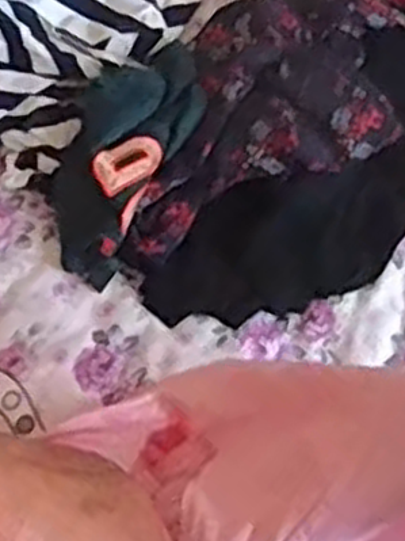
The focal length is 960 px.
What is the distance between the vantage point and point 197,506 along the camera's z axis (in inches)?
18.17

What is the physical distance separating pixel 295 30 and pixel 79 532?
73.6cm

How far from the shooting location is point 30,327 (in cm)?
94.4

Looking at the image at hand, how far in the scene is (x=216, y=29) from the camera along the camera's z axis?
1066 millimetres

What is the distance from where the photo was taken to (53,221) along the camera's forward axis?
987 millimetres

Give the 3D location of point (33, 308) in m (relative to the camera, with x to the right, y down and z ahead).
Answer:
(-0.165, 0.036, 0.950)

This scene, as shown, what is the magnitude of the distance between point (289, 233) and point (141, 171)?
159 millimetres

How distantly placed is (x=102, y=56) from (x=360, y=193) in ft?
1.032

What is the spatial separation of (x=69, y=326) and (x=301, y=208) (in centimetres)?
25.6

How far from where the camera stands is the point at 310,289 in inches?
38.11

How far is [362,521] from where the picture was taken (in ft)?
1.455

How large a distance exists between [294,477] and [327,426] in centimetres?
2.7

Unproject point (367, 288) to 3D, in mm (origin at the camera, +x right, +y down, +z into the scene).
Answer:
(163, 15, 987)

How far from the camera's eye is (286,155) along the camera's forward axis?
971 millimetres

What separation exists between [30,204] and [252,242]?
23.1cm

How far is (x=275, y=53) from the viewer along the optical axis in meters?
1.002

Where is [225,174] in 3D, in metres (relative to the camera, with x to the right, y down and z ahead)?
(0.023, -0.097, 0.971)

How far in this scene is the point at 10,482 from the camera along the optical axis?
38.1 cm
